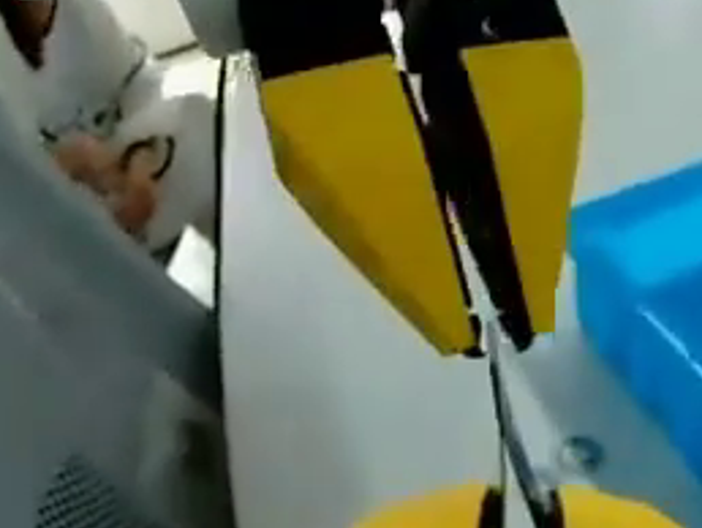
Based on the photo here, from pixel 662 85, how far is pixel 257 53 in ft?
1.344

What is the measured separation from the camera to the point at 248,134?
0.484 m

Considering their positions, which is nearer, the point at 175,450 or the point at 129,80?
the point at 175,450

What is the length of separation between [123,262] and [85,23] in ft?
2.940

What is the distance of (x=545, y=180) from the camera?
0.086 metres

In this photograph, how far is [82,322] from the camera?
239 millimetres

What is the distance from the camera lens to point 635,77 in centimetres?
40.9

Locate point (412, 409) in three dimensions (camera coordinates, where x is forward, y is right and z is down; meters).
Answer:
(0.220, 0.022, 0.057)

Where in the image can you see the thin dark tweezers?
(491, 325)

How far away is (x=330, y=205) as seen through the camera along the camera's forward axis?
3.38 inches

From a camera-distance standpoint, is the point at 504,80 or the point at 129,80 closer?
the point at 504,80

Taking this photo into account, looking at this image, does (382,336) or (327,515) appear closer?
(327,515)

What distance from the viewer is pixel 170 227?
102.1 cm

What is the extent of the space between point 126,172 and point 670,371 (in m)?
0.935

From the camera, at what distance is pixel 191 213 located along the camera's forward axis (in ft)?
3.386

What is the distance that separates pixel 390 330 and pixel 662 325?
0.128 metres

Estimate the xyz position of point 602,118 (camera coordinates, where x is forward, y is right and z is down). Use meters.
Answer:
(0.365, 0.173, -0.101)

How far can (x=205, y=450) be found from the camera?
0.246 meters

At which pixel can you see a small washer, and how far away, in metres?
[580,453], 0.182 metres
